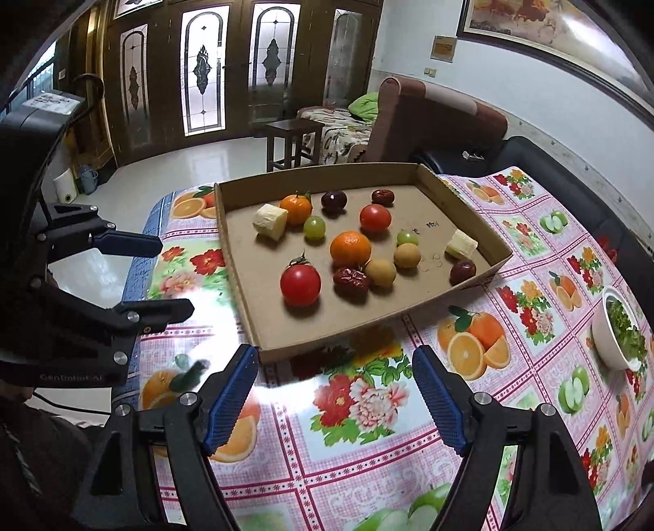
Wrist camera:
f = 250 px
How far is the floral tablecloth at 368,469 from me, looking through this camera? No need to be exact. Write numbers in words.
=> Thirteen centimetres.
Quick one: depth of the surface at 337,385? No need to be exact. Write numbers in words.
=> Seventeen centimetres.
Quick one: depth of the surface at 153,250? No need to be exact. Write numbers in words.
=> Sixteen centimetres.
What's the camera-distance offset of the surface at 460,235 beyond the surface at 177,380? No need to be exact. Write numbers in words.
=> Eleven centimetres.
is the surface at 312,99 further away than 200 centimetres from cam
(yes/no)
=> Yes.
